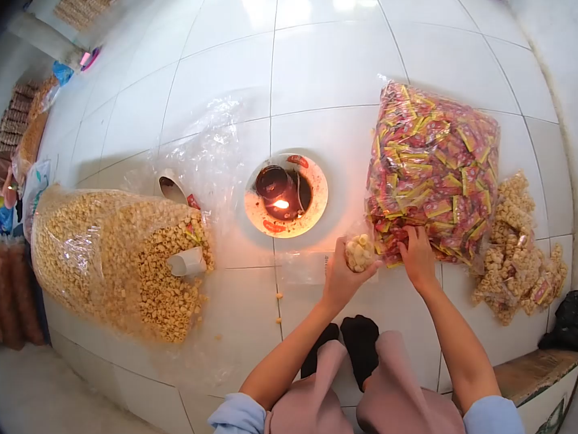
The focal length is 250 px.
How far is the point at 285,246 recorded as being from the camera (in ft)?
1.868

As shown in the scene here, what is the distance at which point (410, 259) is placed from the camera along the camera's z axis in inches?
16.92

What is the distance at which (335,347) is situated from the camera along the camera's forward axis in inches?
13.09

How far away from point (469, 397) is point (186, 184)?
72.4cm

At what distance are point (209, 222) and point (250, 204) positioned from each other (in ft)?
0.402

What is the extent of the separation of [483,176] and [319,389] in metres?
0.511

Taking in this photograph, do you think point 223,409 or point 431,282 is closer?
point 223,409

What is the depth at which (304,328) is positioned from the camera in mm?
350

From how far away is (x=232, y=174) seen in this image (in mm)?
624

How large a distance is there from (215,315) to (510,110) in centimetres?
109.6

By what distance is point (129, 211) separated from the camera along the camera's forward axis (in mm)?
568

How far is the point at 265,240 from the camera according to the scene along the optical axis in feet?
1.952

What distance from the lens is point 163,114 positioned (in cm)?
75.3

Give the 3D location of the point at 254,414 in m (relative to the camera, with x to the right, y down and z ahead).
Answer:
(-0.053, 0.243, 0.235)

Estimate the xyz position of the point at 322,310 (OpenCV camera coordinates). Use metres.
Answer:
(0.051, 0.149, 0.373)

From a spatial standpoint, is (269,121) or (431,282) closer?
(431,282)

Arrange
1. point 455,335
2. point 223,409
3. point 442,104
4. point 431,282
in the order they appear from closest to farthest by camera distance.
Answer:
point 223,409, point 455,335, point 431,282, point 442,104

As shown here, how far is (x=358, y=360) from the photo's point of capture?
478 mm

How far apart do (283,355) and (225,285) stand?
0.313 meters

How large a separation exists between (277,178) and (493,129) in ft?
1.703

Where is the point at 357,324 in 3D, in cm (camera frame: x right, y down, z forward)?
(15.3, 24.7, 51.7)

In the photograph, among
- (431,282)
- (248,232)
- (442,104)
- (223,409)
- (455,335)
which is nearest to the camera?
(223,409)

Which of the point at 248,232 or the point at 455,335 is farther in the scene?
the point at 248,232
